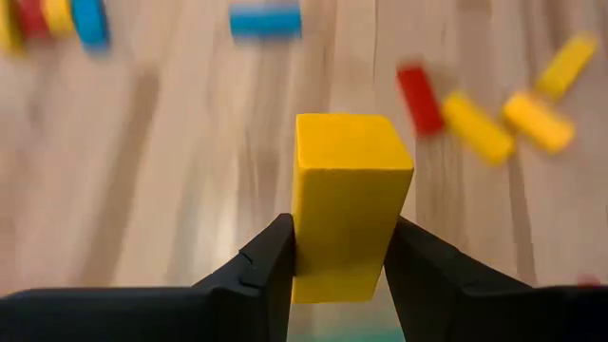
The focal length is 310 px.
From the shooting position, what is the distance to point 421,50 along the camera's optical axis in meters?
0.333

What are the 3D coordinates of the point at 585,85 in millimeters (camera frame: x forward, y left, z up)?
(322, -295, 93)

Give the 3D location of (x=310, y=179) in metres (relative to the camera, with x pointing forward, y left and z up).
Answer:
(0.077, -0.001, -0.001)

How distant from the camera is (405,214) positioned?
28.3 cm

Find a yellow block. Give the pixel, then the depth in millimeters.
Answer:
[347, 205], 81 millimeters

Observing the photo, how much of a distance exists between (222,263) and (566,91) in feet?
1.272

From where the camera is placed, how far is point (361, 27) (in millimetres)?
340

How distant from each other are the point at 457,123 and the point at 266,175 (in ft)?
0.621

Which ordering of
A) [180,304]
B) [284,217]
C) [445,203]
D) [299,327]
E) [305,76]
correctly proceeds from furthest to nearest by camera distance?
[305,76] → [445,203] → [299,327] → [284,217] → [180,304]

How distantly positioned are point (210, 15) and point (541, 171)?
38.1 cm

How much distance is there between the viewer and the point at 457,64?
1.078 ft

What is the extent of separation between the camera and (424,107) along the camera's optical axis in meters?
0.298

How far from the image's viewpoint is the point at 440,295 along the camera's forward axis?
62 mm

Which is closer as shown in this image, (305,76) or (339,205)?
(339,205)

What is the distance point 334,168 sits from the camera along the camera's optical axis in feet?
0.245

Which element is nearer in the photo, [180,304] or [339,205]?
[180,304]

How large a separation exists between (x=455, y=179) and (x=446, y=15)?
19.2 cm

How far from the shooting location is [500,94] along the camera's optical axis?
0.319m
